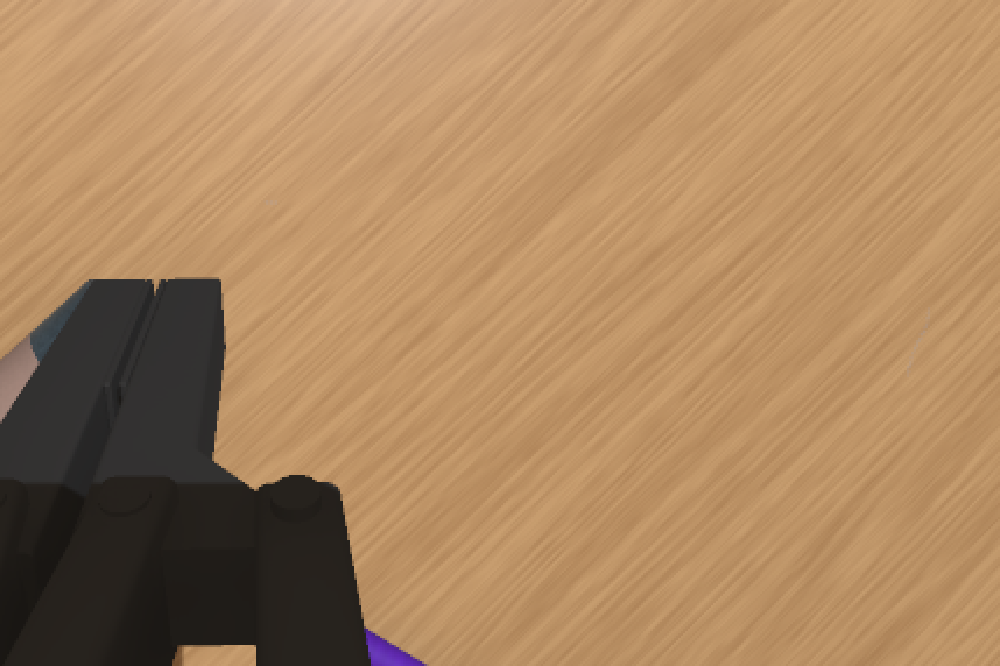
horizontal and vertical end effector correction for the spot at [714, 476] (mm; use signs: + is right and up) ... [116, -83]
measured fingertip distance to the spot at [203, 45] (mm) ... 80
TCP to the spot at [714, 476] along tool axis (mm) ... 62
